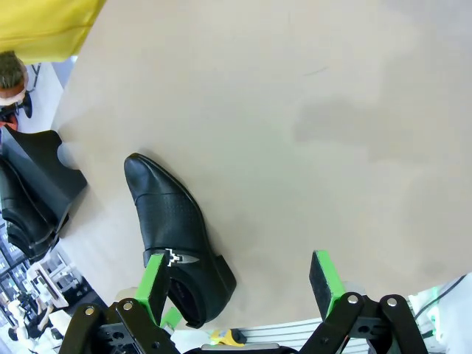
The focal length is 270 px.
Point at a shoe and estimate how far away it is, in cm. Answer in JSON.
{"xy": [169, 214], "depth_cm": 35.9}
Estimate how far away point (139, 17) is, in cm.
29.9
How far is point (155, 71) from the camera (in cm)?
32.5
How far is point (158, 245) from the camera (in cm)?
35.3
